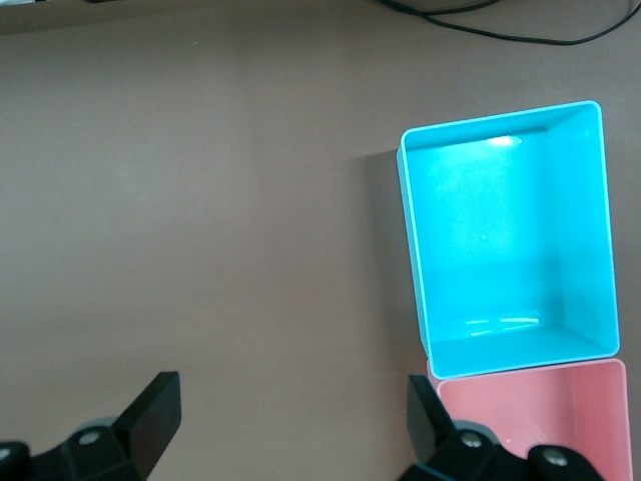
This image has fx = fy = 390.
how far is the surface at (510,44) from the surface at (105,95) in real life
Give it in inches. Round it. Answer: It's about 23 in.
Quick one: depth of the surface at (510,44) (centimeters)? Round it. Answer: It's roughly 55 cm from the lens.
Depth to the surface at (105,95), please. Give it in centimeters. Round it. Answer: Approximately 57 cm.
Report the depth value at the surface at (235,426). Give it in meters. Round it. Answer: Approximately 0.61 m.
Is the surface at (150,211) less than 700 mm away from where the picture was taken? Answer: yes
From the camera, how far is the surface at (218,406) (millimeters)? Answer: The camera is 611 mm from the surface at (218,406).
